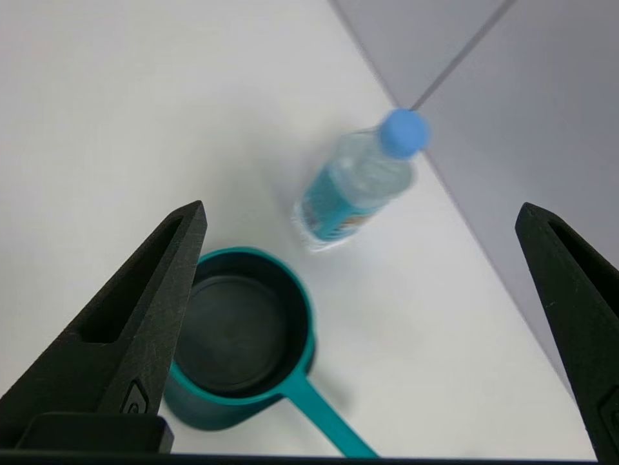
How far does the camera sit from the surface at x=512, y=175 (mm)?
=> ~421 millimetres.
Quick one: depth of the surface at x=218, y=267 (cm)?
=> ~37.4 centimetres.
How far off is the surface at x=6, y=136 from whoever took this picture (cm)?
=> ~37.2 centimetres.
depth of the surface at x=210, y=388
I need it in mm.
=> ~346 millimetres.
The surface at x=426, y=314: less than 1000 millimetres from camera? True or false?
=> True.
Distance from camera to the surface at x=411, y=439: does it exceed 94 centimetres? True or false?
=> False.
